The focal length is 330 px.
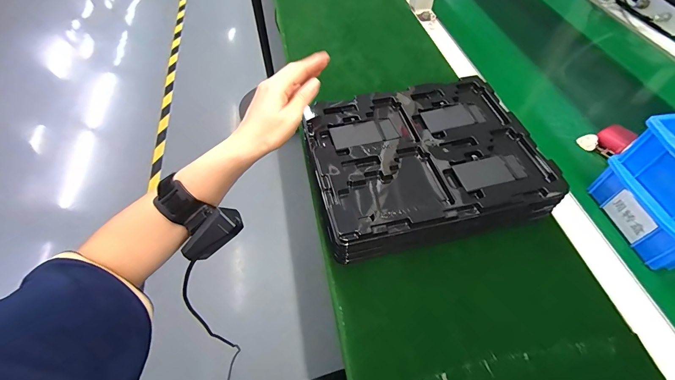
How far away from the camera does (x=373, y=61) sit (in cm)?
61.6

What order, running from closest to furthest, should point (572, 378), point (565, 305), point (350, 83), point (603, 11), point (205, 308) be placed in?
point (572, 378) → point (565, 305) → point (350, 83) → point (603, 11) → point (205, 308)

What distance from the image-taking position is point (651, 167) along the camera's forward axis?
0.361m

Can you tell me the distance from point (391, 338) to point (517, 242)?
195 mm

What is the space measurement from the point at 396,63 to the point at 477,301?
0.447 meters

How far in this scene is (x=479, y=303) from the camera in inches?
13.89

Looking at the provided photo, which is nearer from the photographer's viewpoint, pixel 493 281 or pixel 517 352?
pixel 517 352

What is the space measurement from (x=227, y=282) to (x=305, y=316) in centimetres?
26.9

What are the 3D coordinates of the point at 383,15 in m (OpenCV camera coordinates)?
(0.099, -0.373, 0.697)

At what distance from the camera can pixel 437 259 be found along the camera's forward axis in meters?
0.382

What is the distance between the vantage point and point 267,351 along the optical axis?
38.86 inches

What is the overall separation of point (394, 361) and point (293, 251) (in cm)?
78.5

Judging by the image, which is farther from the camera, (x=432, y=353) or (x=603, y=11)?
(x=603, y=11)

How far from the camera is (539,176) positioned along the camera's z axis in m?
0.383

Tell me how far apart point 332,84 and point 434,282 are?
13.84 inches

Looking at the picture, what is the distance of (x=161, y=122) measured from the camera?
142.3 cm

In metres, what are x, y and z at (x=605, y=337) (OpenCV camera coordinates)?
(0.274, 0.151, 0.334)

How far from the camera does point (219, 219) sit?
0.348 m

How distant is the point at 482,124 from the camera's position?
0.430 metres

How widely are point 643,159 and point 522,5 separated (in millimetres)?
790

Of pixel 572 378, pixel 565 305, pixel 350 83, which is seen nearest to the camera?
pixel 572 378

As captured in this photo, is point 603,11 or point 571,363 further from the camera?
point 603,11

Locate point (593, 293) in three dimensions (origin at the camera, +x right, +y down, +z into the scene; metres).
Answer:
(0.285, 0.116, 0.363)
